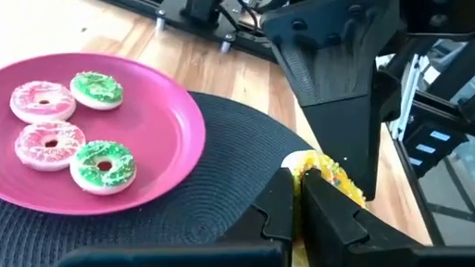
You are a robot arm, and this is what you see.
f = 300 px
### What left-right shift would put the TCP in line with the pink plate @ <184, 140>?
left: 109 mm

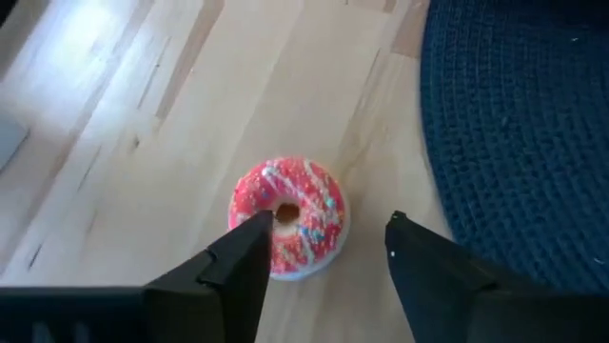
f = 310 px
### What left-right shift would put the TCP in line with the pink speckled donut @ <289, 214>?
left: 17 mm

